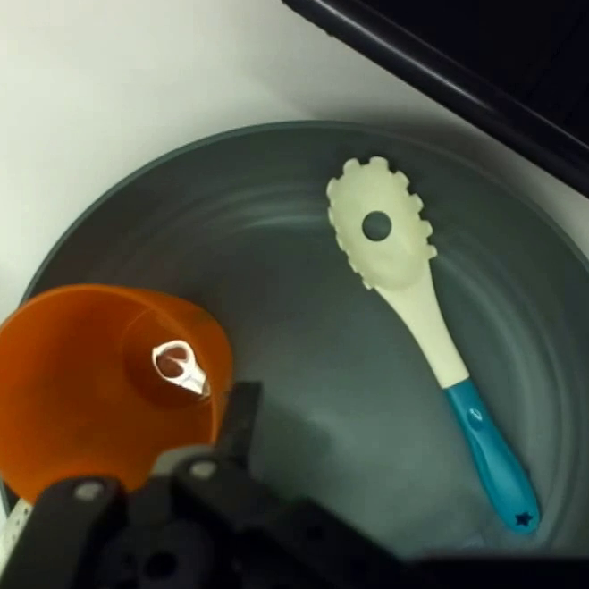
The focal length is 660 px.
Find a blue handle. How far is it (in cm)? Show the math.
Location: (492, 453)
Edge pixels: (454, 384), (531, 531)
Span in pixels = √((531 − 454)² + (531 − 384)²) = 166 px
Real span ≈ 7.0 cm
Depth = focal length × real span ÷ span in pixels = 660 × 7.0 ÷ 166 = 27.8 cm
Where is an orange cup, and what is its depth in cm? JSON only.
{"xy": [83, 400], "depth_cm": 24.8}
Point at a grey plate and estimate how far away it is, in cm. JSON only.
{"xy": [316, 373], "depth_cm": 27.7}
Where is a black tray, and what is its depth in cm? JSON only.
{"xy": [539, 148], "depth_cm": 23.2}
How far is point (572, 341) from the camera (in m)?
0.249
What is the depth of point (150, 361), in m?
0.278
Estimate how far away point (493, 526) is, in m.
0.279
